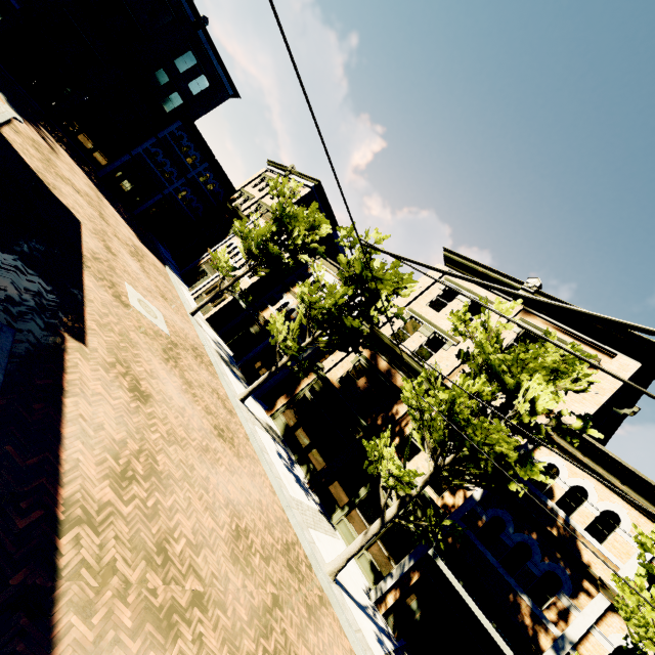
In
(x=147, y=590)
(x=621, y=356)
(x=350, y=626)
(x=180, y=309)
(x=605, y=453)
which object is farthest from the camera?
(x=180, y=309)

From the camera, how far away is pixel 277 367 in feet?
52.1

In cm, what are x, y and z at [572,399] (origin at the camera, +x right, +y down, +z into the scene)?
(1015, 299, 1356)

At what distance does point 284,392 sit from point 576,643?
15950 millimetres

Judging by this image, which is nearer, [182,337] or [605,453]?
[605,453]

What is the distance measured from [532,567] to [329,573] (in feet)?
22.0

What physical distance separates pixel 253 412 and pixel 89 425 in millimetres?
10745

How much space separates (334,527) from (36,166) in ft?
65.7

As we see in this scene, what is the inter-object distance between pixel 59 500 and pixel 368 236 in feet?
44.5

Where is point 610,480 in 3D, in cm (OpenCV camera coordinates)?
(962, 520, 1113)

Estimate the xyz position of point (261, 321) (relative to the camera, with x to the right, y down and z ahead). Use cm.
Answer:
(-470, -40, 2331)

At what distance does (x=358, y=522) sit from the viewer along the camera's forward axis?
550 inches

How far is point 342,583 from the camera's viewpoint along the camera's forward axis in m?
10.3

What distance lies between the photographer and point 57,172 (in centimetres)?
1664

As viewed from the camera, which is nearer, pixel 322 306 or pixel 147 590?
pixel 147 590

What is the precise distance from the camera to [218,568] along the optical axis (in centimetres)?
591

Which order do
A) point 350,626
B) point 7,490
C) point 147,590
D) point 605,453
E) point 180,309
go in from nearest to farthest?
point 7,490 < point 147,590 < point 350,626 < point 605,453 < point 180,309

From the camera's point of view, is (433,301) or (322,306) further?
(433,301)

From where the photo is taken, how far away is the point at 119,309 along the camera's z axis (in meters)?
10.7

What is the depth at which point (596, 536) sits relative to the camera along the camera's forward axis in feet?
35.1

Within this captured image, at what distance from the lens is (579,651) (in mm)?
9305

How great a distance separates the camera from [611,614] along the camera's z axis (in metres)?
9.49

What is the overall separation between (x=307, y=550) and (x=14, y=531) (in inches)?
329
